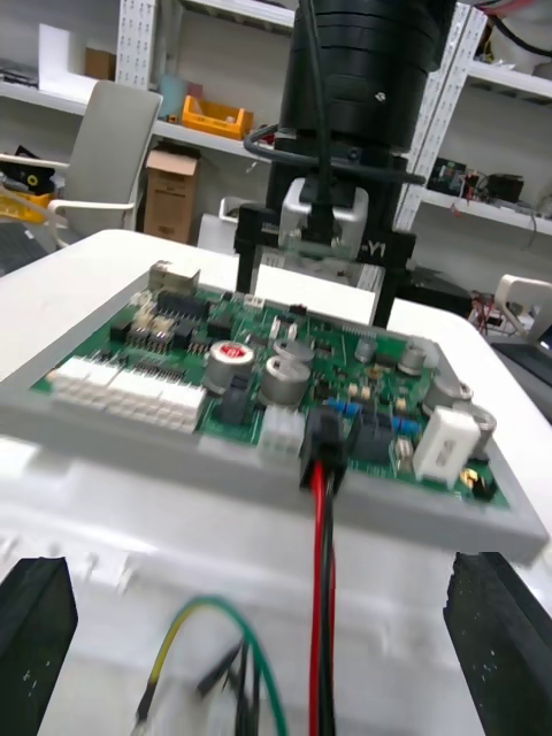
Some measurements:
Query: How far away does point (x=460, y=77) sit from the point where this was shot?
Options: 394 cm | 208 cm
Result: 208 cm
Query: Compare the depth of point (x=167, y=130) and point (x=109, y=602). Which is farther?
Options: point (x=167, y=130) | point (x=109, y=602)
Result: point (x=167, y=130)
Query: From where this photo was taken, how far away is point (x=407, y=190)?
Options: 111 cm | 234 cm | 52 cm | 25 cm
Result: 234 cm
Query: Estimate depth: point (x=320, y=139).
Options: 5 cm | 3 cm | 10 cm | 20 cm
Result: 20 cm
